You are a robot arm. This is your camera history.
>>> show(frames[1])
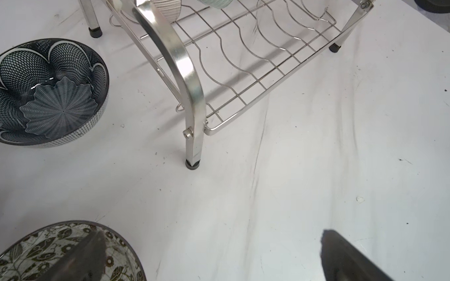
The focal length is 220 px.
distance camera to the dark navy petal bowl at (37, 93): 23.4 cm
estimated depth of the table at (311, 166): 29.1 cm
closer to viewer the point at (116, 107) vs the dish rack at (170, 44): the dish rack at (170, 44)
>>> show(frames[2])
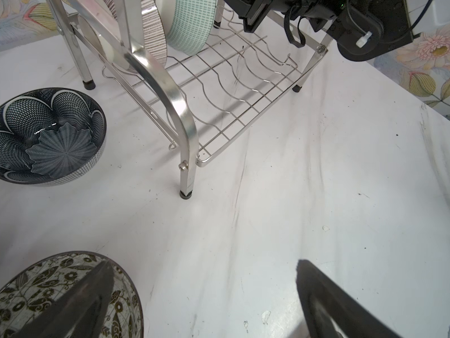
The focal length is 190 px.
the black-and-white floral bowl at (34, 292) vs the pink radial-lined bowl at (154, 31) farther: the pink radial-lined bowl
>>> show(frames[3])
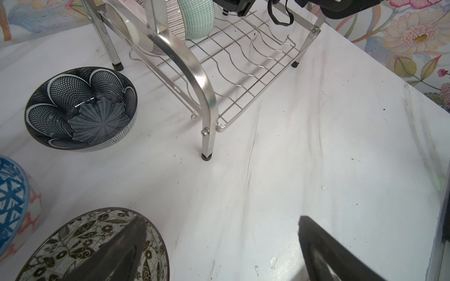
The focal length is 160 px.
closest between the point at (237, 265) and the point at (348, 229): the point at (237, 265)
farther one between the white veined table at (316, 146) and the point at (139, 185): the white veined table at (316, 146)
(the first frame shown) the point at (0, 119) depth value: 19.9 cm
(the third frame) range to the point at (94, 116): 23.4 cm
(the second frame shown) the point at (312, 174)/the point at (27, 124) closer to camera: the point at (27, 124)
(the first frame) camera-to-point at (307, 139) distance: 30.4 cm
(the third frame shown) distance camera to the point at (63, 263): 15.2 cm
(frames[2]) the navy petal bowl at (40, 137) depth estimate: 21.1 cm
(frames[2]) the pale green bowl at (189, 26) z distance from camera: 21.3 cm
